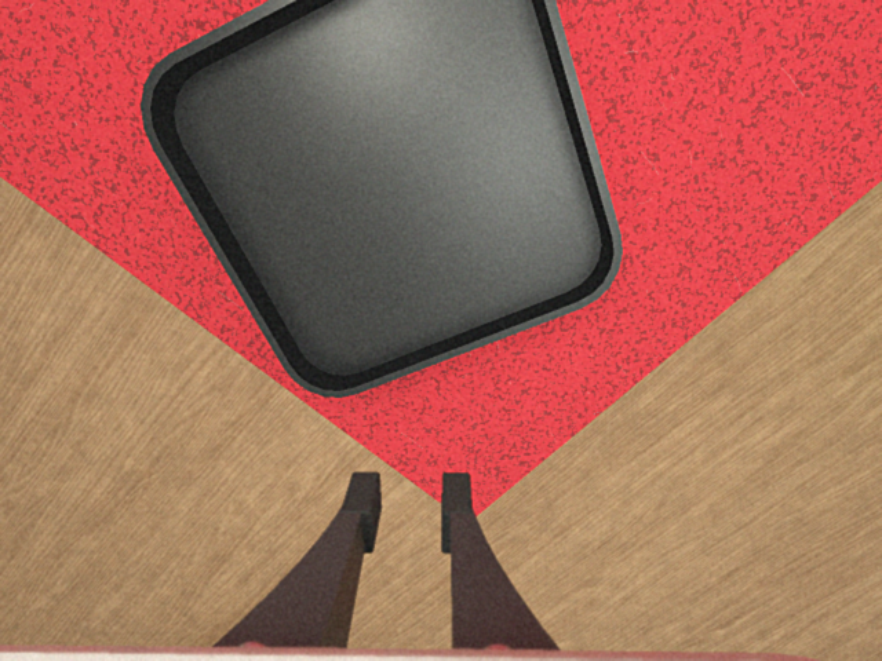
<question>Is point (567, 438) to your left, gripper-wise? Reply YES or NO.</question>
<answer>NO</answer>
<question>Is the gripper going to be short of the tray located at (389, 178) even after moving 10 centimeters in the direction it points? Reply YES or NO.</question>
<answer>YES</answer>
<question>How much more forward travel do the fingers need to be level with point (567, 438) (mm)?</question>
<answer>roughly 287 millimeters</answer>
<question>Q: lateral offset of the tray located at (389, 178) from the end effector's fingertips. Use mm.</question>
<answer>left: 36 millimeters</answer>
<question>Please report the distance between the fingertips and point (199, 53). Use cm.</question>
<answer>roughly 33.2 centimeters</answer>
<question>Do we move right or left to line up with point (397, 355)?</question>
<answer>left</answer>
